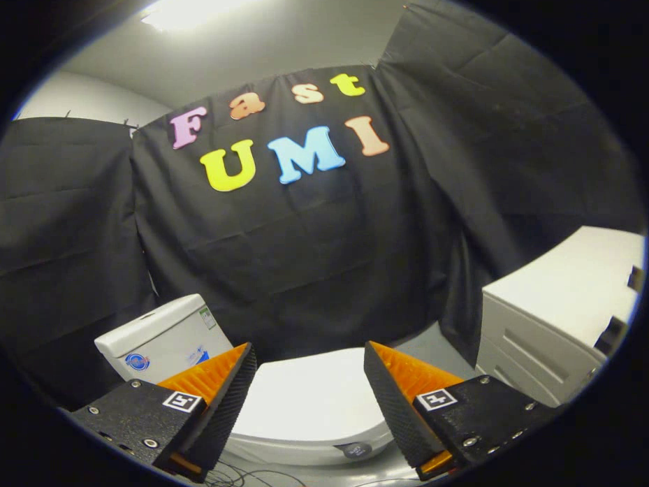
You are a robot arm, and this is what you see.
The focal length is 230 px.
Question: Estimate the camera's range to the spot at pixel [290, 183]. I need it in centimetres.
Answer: 116.2 cm

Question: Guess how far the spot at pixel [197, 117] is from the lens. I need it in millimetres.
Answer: 1084 mm

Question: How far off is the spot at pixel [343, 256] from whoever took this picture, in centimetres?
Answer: 119.8 cm

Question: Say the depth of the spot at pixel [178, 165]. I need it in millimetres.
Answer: 1066 mm

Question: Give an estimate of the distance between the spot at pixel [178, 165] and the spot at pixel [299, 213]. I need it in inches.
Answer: 32.8 in

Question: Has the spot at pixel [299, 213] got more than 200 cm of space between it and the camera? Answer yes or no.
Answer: No

